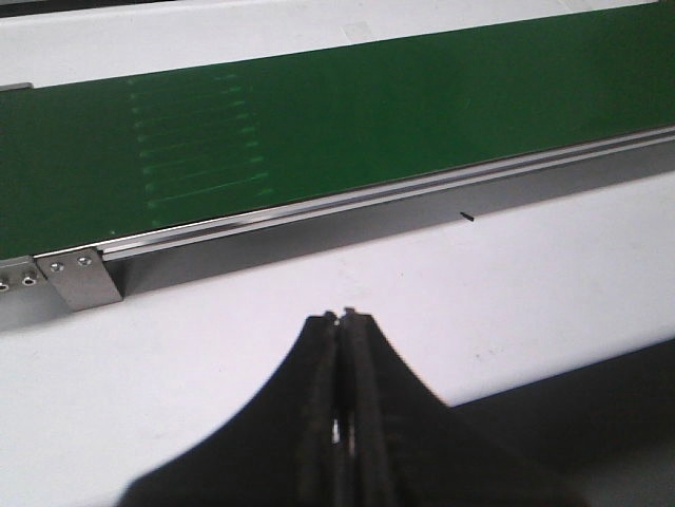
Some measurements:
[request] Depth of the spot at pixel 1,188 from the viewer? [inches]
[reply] It's roughly 13.1 in from the lens.
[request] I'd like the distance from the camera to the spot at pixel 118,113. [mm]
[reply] Estimated at 379 mm.
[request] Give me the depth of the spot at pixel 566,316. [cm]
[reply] 39.0 cm from the camera.
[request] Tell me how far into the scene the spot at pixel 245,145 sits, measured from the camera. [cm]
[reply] About 37.0 cm.
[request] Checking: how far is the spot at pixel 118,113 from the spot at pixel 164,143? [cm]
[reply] 4.5 cm
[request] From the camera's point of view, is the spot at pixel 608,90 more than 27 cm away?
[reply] Yes
